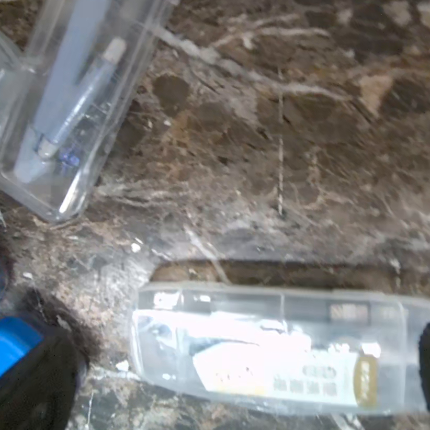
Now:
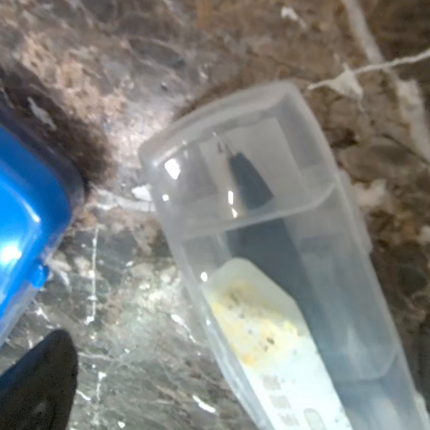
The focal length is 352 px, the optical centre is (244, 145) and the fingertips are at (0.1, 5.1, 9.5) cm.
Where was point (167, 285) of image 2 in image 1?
[137, 428]
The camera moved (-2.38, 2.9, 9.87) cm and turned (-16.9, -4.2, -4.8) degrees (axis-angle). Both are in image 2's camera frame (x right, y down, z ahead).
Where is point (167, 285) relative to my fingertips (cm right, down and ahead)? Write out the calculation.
Match in image 1: (137, 428)
Lens distortion: small
Without the rotation = (137, 428) rotated by (16.9, 4.2, 4.8) degrees = (164, 276)
Disparity in y = 276 - 285 = -9 px, too small to triangulate
Estimated depth ≈ 11.4 cm
Right of the camera ≈ -2.5 cm
Down from the camera ≈ 4.2 cm
From the fingertips = (right, down, depth) - fingertips = (-2.5, 4.2, 11.4) - (0.1, 5.1, 9.5) = (-2.6, -0.9, 1.9) cm
Between the fingers? no
